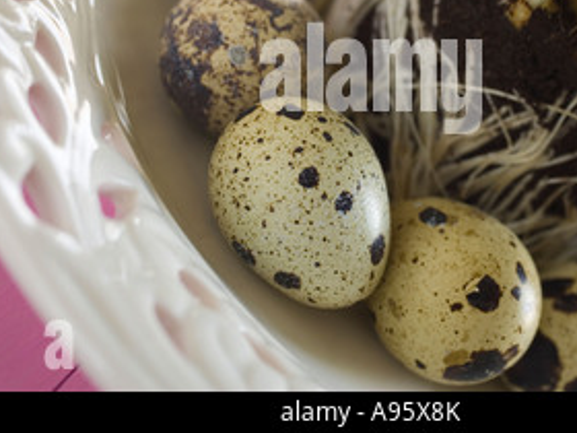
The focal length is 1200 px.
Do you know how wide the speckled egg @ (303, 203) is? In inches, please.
Approximately 1.0in
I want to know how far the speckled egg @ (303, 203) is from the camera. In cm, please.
Approximately 17.3cm
